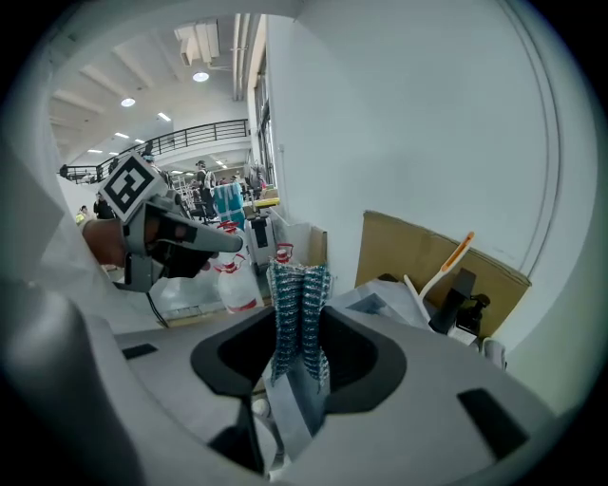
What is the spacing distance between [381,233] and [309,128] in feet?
3.013

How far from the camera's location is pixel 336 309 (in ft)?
0.284

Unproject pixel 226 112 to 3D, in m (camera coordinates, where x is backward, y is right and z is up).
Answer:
(-4.104, -3.002, 4.821)

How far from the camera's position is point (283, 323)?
0.090 metres

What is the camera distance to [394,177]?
1.459 feet

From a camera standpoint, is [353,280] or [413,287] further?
[353,280]

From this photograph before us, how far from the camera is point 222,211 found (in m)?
2.023

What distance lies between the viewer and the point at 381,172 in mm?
493

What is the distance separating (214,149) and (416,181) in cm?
650.4

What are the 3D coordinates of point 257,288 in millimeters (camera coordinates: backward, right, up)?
(-951, -324, -366)

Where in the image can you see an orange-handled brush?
[454,258]

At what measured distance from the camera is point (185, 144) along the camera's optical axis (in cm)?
398.3

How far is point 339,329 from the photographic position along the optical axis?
0.074m

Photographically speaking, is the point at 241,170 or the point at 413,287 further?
the point at 241,170

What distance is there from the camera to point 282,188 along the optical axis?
1837 millimetres

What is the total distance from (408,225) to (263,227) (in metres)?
1.031

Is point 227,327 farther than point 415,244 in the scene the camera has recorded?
No

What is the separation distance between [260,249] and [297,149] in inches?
38.10
